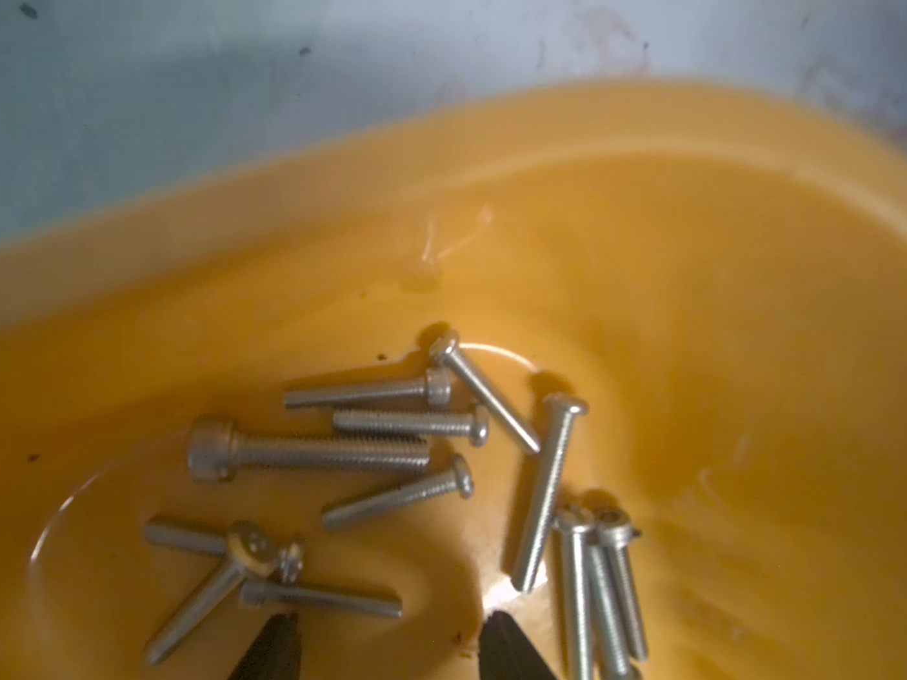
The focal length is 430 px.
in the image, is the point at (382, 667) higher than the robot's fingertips no
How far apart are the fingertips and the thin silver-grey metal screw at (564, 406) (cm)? 5.7 centimetres
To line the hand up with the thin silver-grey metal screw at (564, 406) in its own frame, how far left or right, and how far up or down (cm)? right 3.7 centimetres, up 4.0 centimetres
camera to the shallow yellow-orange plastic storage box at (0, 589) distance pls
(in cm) 8.7 centimetres
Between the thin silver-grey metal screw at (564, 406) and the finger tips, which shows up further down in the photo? the finger tips
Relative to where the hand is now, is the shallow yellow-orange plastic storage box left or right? left
